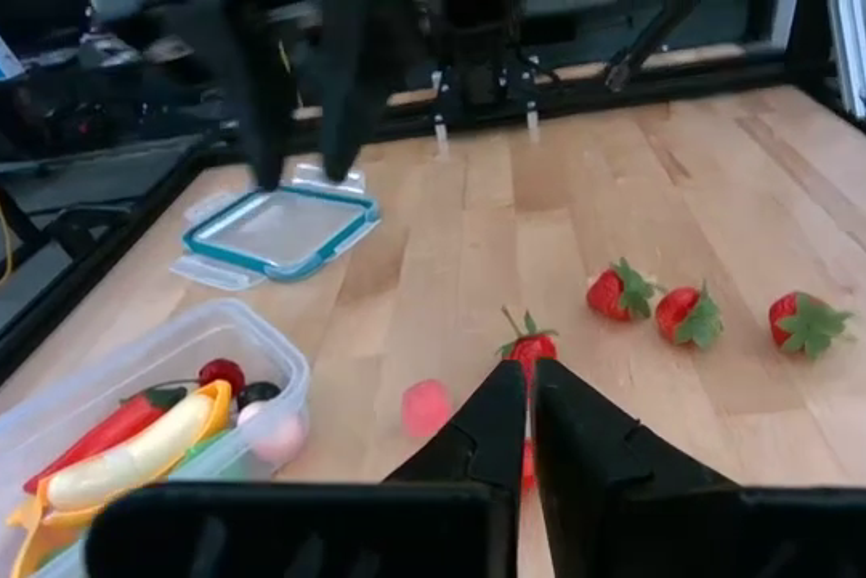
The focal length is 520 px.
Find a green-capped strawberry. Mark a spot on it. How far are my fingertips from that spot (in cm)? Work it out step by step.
Where the fingertips would meet: pixel (529, 385), depth ≈ 11.0 cm
Green-capped strawberry: pixel (621, 294), depth ≈ 31.4 cm
Forward = object depth − fingertip depth = 31.4 − 11.0 = 20.4 cm
Right of the fingertips ≈ 7.5 cm
Down from the fingertips ≈ -1.9 cm
Distance = √(forward² + right² + down²) = √(20.4² + 7.5² + (-1.9)²) = 21.8 cm
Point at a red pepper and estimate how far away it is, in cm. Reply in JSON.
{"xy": [143, 408], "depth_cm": 29.0}
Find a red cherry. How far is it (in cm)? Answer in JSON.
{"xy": [222, 368], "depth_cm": 31.4}
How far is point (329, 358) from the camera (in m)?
0.345
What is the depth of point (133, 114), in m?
2.931
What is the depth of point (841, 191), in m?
0.409
